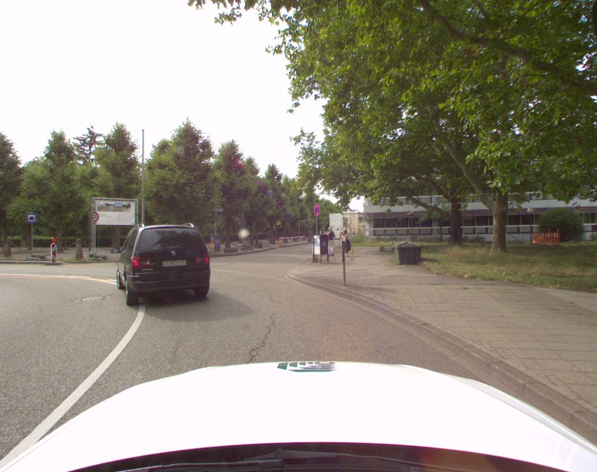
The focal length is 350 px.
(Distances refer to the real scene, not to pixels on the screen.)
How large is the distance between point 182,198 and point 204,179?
300 centimetres

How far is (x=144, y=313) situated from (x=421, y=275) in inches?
288

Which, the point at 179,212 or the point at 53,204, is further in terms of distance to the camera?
the point at 53,204

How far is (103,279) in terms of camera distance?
42.0ft

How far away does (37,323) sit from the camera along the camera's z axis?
632 cm

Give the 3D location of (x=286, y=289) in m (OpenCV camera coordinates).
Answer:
(-0.31, 1.35, 9.12)

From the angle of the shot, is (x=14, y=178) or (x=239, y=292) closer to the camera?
(x=239, y=292)

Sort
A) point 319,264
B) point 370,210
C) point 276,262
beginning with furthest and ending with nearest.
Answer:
point 370,210, point 276,262, point 319,264

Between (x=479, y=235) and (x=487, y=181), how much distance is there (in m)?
37.6

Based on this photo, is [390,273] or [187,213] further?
[187,213]

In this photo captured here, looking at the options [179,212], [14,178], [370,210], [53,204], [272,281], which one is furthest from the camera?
[370,210]

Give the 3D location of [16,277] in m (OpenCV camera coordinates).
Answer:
(-11.60, 1.66, 14.67)

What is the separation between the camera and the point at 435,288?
793 cm

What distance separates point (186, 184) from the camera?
24.0 m

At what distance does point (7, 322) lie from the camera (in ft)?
21.3

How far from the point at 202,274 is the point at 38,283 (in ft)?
27.5

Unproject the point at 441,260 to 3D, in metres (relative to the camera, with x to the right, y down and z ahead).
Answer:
(5.72, 0.95, 14.13)

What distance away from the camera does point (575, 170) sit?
17.8 feet

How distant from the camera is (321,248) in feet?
53.0

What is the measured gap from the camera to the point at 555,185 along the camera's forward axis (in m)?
5.67

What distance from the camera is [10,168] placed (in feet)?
110

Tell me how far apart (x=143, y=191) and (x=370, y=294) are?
21.4 m

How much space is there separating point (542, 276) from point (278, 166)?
39902 mm
